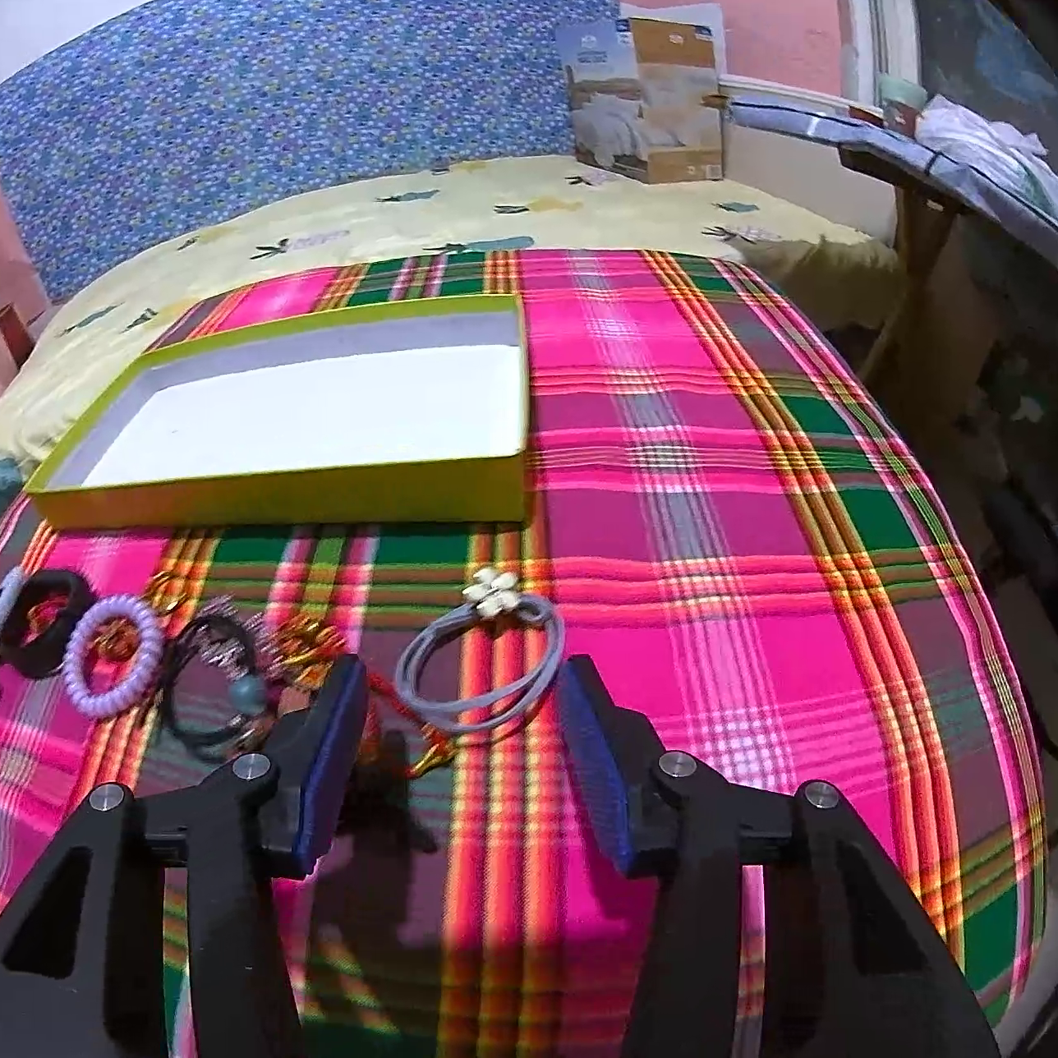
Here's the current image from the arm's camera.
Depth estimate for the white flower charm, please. The distance between the lens and the white flower charm is 16.2 cm.
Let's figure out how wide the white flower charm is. From the image, the width of the white flower charm is estimated at 1.7 cm.
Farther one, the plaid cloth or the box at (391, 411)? Of the plaid cloth and the box at (391, 411), the more distant from the viewpoint is the box.
